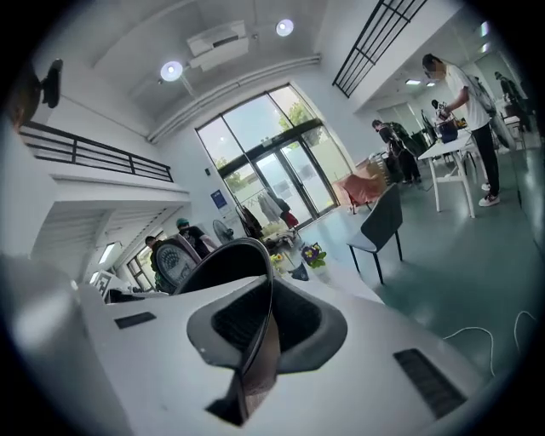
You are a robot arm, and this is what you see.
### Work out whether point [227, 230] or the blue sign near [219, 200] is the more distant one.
blue sign near [219, 200]

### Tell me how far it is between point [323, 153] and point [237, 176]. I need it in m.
2.70

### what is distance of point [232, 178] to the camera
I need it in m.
3.54

